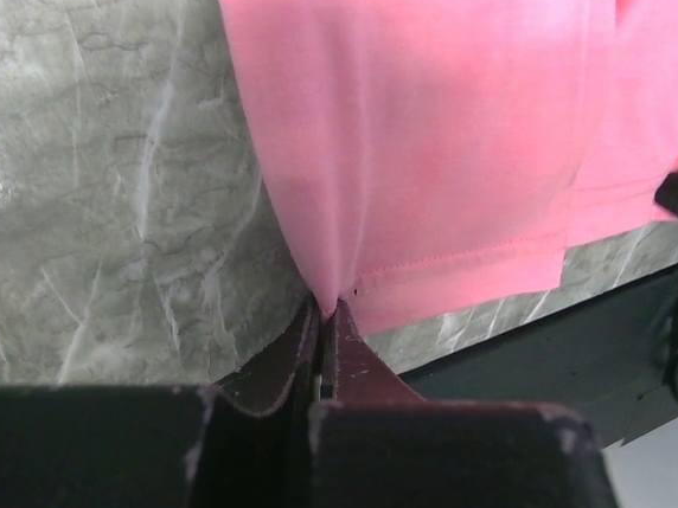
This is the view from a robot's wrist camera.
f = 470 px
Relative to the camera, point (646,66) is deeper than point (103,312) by 3.7 centimeters.
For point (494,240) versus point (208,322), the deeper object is point (494,240).
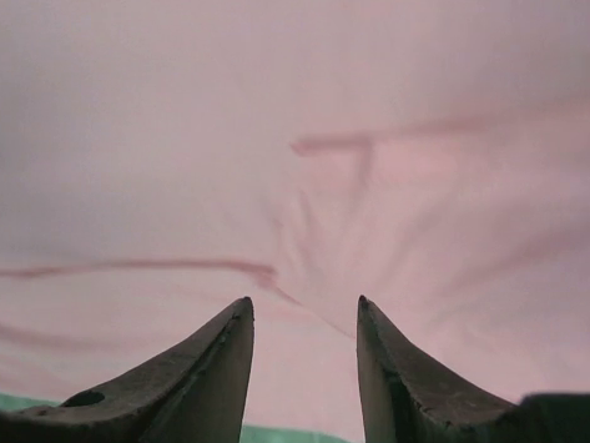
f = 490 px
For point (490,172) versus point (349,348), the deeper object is point (349,348).
